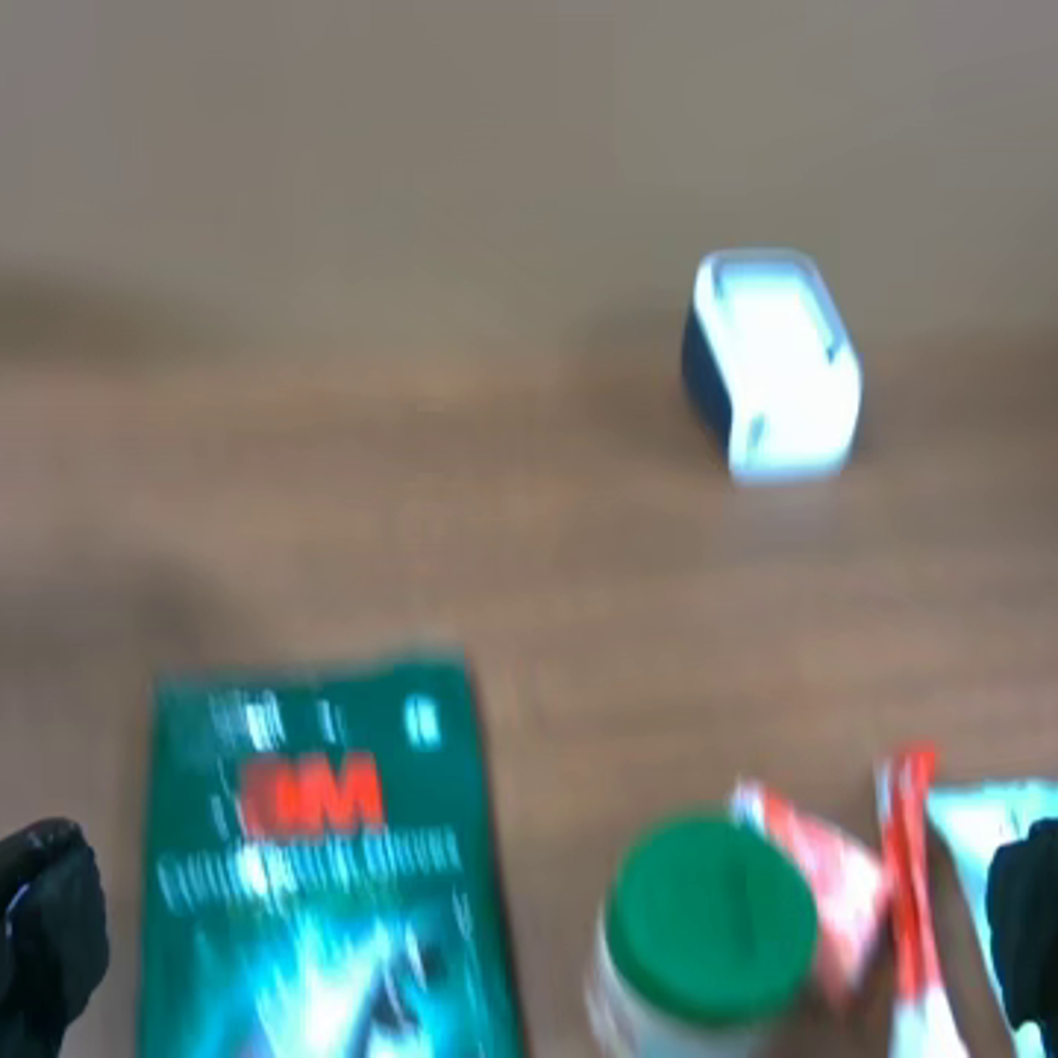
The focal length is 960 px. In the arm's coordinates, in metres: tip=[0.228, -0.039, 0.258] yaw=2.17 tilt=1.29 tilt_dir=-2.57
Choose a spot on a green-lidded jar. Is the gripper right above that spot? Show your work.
Green-lidded jar: pixel (712, 921)
Spot straight below the gripper: below the picture
Gap right in the picture ≈ 0.068 m
Gap up in the picture ≈ 0.090 m
Picture right, in the arm's axes = (cos(yaw), sin(yaw)) = (cos(2.17), sin(2.17)) = (-0.564, 0.826)
Picture up, in the arm's axes = (-sin(yaw), cos(yaw)) = (-0.826, -0.564)
Move = gap right · picture right + gap up · picture up = 0.068 · (-0.564, 0.826) + 0.090 · (-0.826, -0.564) = (-0.113, 0.005) m
Target = tip + move = (0.228, -0.039) + (-0.113, 0.005) = (0.115, -0.034) m
Length of the move = √((-0.113)² + 0.005²) = 0.113 m
Lined up (within 0.02 m)? 0.113 ≥ 0.02, so no
